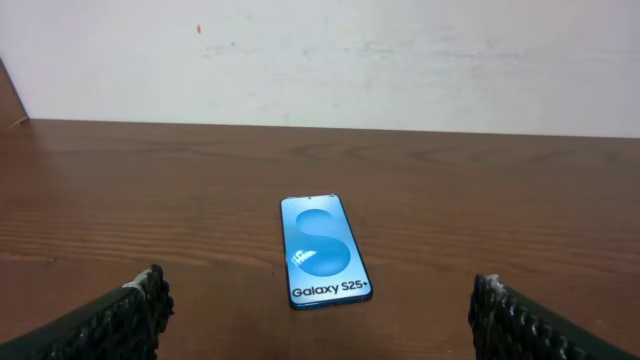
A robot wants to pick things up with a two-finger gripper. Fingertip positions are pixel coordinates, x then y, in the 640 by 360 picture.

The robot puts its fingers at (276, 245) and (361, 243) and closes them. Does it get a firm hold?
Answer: Yes

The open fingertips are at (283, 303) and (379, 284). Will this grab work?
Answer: No

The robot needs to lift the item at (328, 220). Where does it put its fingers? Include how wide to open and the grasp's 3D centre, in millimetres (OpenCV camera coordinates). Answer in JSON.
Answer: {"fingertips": [[276, 249], [360, 240]], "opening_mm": 90, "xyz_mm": [-4, 68, 344]}

